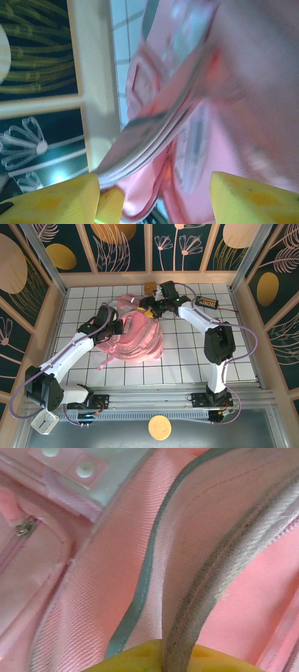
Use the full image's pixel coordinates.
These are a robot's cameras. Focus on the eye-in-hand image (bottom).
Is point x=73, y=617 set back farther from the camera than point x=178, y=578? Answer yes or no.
yes
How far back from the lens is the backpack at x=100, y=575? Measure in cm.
~19.0 centimeters
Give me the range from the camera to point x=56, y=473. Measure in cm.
~20.3 centimeters
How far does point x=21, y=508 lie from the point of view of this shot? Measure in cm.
~20.1 centimeters
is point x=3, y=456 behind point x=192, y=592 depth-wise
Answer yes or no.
yes
